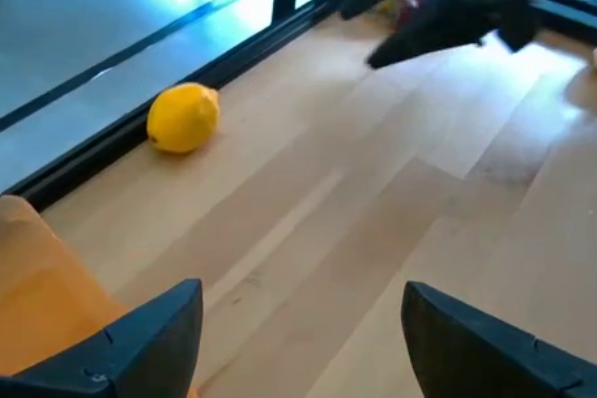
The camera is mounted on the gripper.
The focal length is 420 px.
Query: need width of the yellow lemon at (183, 115)
I need it in cm.
Result: 5.9
Query: What's the camera's distance to the yellow lemon at (183, 115)? I need it in cm.
Result: 34.6
